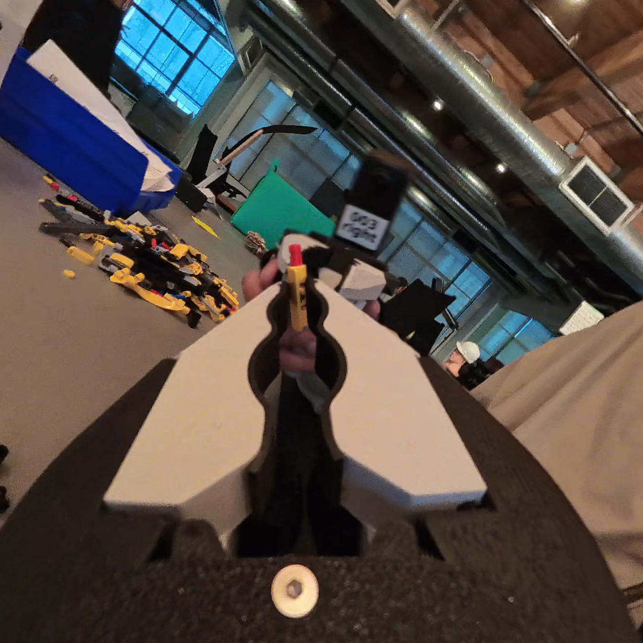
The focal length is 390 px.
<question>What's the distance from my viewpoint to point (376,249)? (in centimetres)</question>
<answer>About 35 centimetres</answer>
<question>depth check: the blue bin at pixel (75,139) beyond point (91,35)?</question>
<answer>No</answer>
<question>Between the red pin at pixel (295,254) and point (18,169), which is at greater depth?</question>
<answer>Point (18,169)</answer>
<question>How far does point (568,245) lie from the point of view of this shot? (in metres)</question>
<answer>About 5.06 metres</answer>
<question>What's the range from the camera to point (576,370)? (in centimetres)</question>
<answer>About 37 centimetres</answer>
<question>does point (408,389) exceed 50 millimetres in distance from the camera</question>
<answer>Yes</answer>
